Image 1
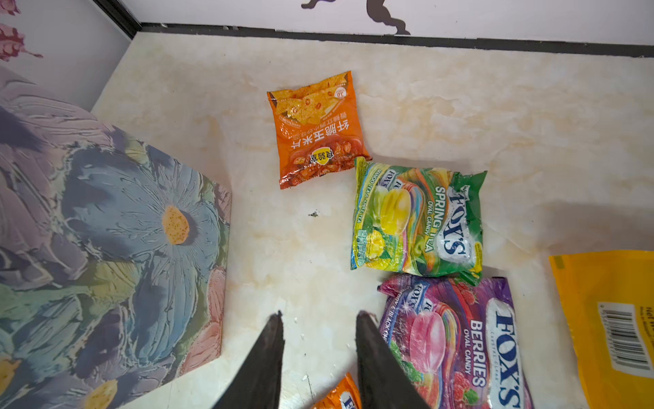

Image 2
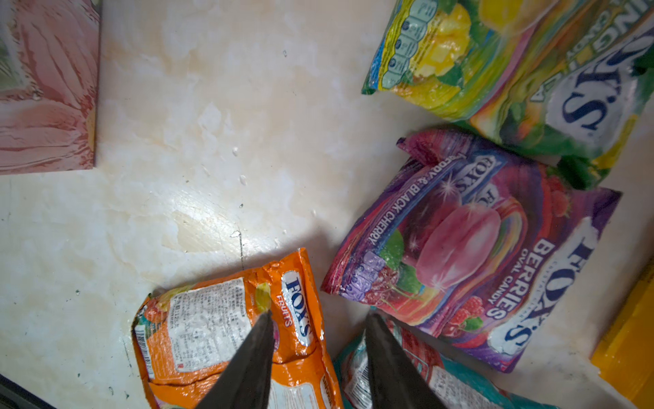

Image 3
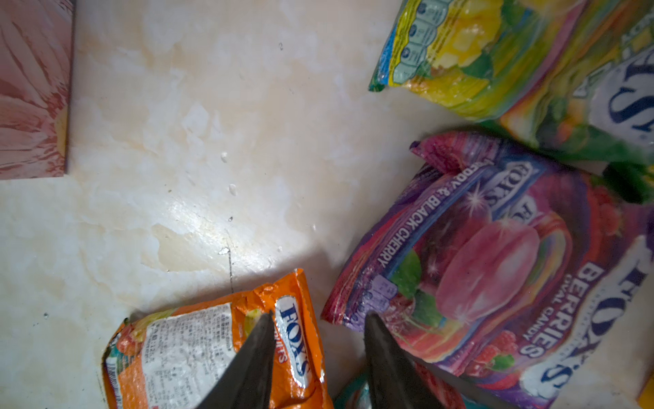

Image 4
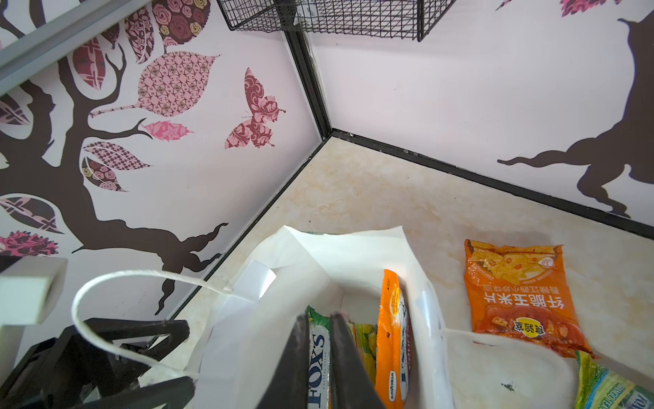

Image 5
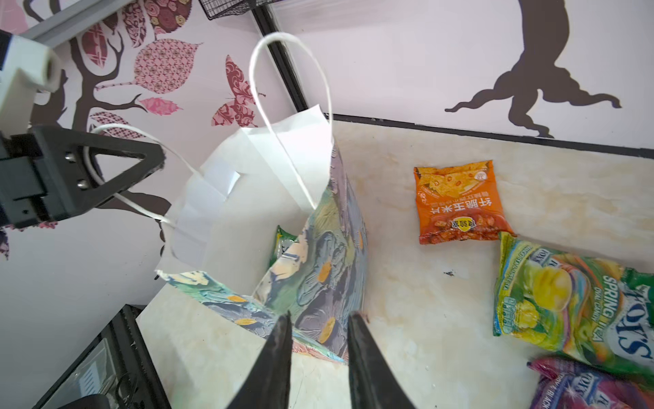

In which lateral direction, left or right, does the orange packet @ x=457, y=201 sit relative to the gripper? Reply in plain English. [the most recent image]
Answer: Relative to my fingers, the orange packet @ x=457, y=201 is on my right.
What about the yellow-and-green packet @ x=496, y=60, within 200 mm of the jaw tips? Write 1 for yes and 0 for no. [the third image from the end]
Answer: 1
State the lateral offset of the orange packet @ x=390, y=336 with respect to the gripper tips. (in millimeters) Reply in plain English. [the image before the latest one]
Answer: In the left-right direction, the orange packet @ x=390, y=336 is displaced from the claw by 84 mm to the right.
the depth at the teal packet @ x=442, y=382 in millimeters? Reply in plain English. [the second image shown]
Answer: The depth of the teal packet @ x=442, y=382 is 149 mm.
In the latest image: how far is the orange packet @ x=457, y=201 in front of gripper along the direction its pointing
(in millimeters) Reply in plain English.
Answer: In the gripper's forward direction, the gap from the tips to the orange packet @ x=457, y=201 measures 286 mm.
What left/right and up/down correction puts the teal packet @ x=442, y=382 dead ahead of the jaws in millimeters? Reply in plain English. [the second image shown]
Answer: Centering the claw on the teal packet @ x=442, y=382 means moving it 83 mm to the right and 83 mm down.
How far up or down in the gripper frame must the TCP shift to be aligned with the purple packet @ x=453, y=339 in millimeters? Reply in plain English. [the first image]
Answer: Aligning the fingers with the purple packet @ x=453, y=339, as seen in the wrist camera, takes a vertical move of 128 mm down.
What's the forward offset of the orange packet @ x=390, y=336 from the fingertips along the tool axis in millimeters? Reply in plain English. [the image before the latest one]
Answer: Only counting the approach direction, the orange packet @ x=390, y=336 is forward of the fingertip plane by 99 mm.
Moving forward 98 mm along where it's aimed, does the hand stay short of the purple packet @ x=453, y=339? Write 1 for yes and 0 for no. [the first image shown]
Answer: 0
